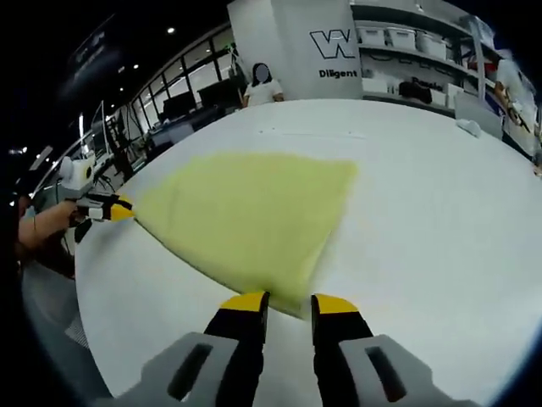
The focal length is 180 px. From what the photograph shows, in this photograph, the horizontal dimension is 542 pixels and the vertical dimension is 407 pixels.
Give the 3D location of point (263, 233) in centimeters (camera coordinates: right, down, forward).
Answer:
(-1.7, 2.0, 17.3)

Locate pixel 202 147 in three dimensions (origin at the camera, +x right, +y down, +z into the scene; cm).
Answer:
(-23.4, -19.8, 47.2)

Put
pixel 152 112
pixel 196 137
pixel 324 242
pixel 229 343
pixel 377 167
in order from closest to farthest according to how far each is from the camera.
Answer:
1. pixel 229 343
2. pixel 324 242
3. pixel 377 167
4. pixel 196 137
5. pixel 152 112

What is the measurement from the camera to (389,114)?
455 millimetres

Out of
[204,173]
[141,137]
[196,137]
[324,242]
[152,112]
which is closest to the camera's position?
[324,242]

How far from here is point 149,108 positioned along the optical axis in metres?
3.696

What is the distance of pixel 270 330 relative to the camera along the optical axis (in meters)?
0.105

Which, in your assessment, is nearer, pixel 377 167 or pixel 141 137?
pixel 377 167

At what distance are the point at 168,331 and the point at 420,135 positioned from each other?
56.4 centimetres

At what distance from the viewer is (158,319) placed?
0.115m

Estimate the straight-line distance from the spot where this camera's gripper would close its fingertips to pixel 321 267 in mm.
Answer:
25

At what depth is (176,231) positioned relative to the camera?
0.199 metres

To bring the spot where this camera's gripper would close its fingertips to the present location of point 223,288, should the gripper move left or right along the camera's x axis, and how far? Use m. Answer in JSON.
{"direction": "left", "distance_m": 0.059}

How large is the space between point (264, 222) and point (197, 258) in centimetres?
7.8

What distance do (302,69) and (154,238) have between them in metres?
2.655

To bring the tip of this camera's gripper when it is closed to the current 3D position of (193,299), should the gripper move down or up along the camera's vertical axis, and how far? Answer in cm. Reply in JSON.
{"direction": "down", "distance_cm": 1.9}

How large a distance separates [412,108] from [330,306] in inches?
35.97

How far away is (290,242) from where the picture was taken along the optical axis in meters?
0.158

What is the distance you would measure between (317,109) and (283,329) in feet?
2.189

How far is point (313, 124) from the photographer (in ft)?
1.388

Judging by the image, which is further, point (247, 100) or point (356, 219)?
point (247, 100)

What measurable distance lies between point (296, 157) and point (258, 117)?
45.2cm

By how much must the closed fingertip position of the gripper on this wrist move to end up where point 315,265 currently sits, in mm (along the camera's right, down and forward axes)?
(16, -14, 9)

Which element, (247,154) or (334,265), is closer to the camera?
(334,265)

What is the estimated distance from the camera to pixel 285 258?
0.148m

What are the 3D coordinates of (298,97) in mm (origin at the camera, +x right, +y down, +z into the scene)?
(249, -1657, 2179)

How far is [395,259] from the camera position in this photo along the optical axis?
0.407 feet
